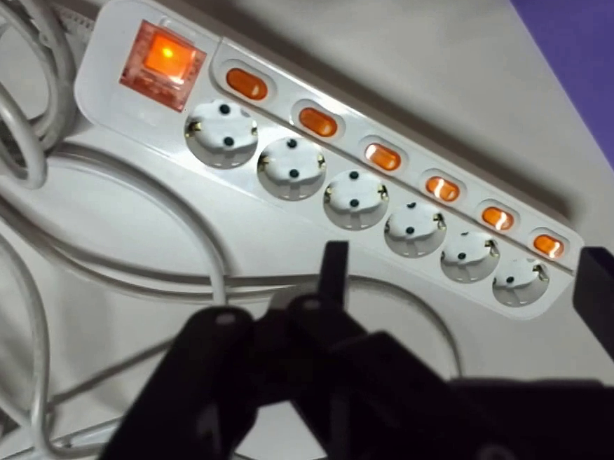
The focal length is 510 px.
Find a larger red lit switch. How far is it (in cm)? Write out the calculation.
Pixel: (165, 61)
Opposite edges: (148, 97), (176, 33)
Span in pixels = √((176 - 148)² + (97 - 33)²) = 70 px
True span ≈ 3.6 cm
Depth = focal length · true span / span in pixels = 510 · 3.6 / 70 = 26.2 cm
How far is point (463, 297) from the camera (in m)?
0.390
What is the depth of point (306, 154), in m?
0.306
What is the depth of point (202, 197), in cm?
33.6
